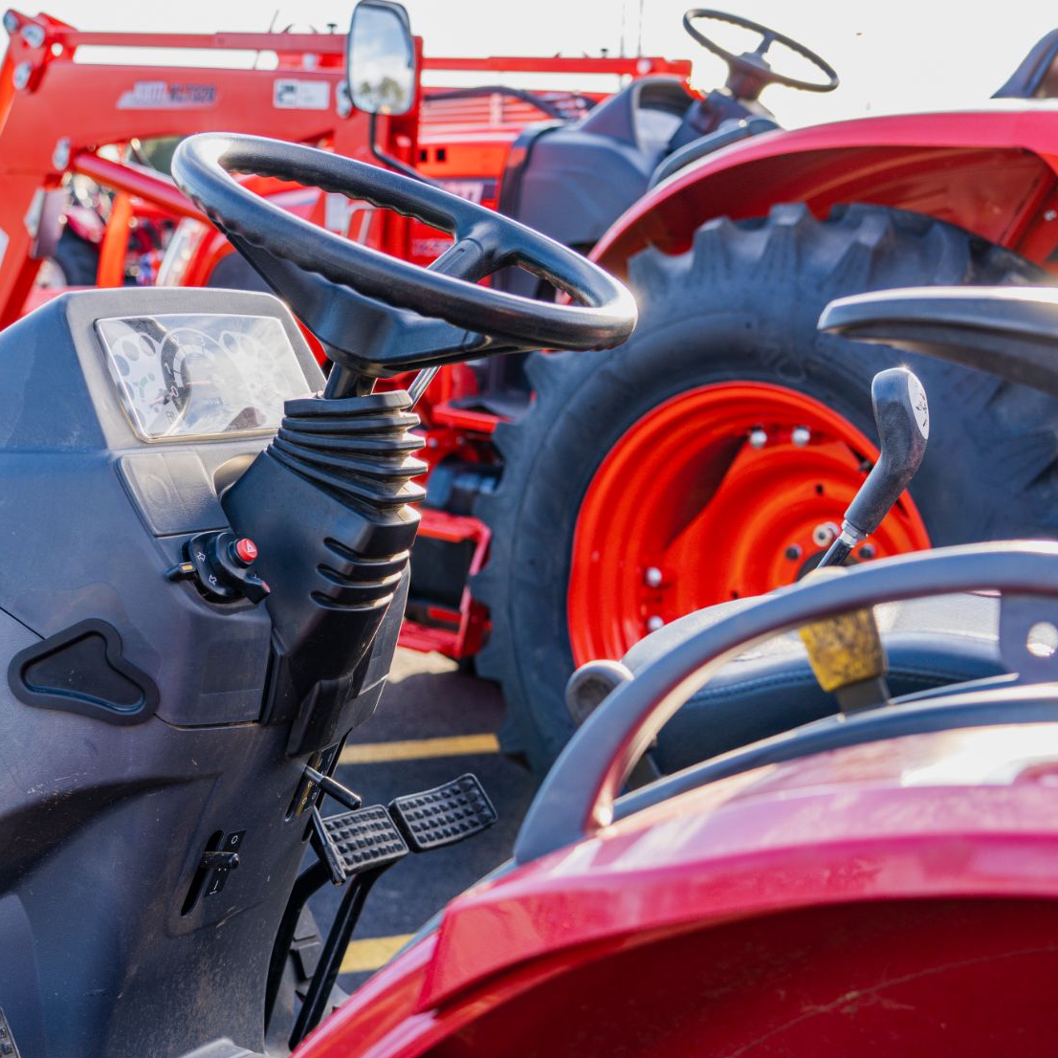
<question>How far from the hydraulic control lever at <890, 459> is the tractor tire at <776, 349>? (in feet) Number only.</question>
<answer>4.9</answer>
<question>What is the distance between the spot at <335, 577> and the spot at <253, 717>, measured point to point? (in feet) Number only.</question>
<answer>0.6</answer>
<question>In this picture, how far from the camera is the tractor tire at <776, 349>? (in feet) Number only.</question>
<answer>13.1</answer>
